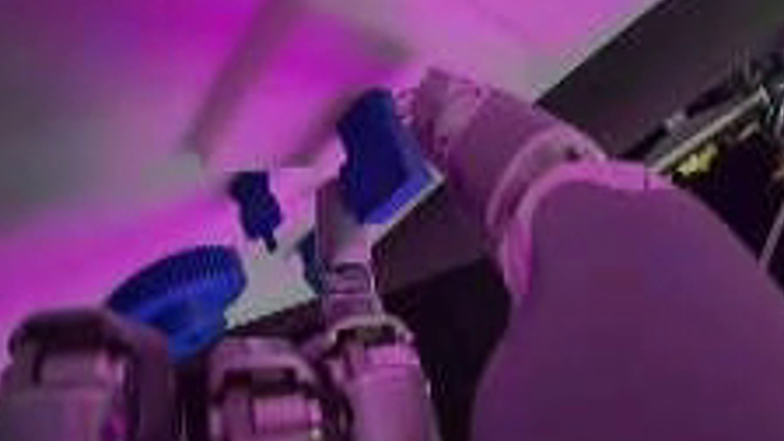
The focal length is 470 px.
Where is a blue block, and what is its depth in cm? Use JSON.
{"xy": [386, 169], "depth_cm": 11.8}
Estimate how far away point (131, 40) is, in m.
0.070
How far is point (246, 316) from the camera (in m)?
0.276
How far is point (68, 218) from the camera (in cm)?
9.6
